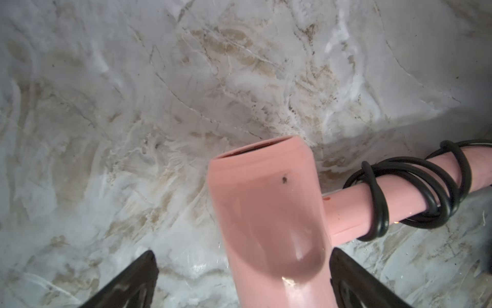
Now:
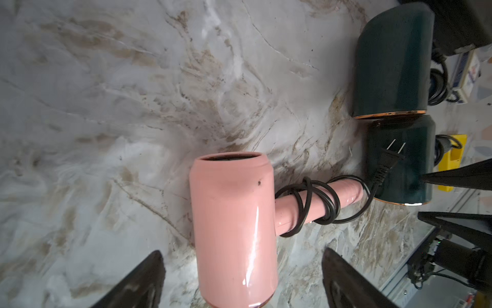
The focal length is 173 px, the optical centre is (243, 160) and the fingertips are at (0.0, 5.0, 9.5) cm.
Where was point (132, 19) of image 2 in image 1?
[264, 30]
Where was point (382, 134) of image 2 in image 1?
out of view
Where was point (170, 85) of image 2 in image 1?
[281, 96]
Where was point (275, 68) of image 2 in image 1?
[401, 93]
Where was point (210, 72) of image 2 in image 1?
[324, 89]
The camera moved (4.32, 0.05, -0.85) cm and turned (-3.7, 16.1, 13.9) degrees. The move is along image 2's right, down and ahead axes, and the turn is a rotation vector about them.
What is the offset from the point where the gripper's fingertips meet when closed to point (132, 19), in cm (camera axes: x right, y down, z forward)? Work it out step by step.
Match in image 1: (264, 30)
Lens distortion: small
Without the rotation = (264, 30) rotated by (3.7, -16.1, -13.9) degrees = (179, 12)
Parallax in x = 179 - 132 = 47 px
Pixels from centre = 179 - 243 = -64 px
Depth = (focal length * move right - pixels from centre * move ahead) / parallax = (173 * 4.32 - (-64) * (-0.85)) / 47 = (747.36 - 54.4) / 47 = 692.96 / 47 = 14.7 cm
Right of the camera ~ -9.4 cm
Down from the camera ~ -11.2 cm
From the fingertips = (right, down, depth) - fingertips = (-9.4, -11.2, 14.7) - (0.0, 5.0, 9.5) = (-9.4, -16.2, 5.2) cm
Between the fingers? no
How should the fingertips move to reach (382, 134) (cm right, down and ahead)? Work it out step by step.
Match in image 1: out of view, so can't triangulate
Estimated depth ~ 23.8 cm
Right of the camera ~ 19.2 cm
Down from the camera ~ -3.4 cm
From the fingertips = (right, down, depth) - fingertips = (19.2, -3.4, 23.8) - (0.0, 5.0, 9.5) = (19.2, -8.4, 14.3) cm
Between the fingers? no
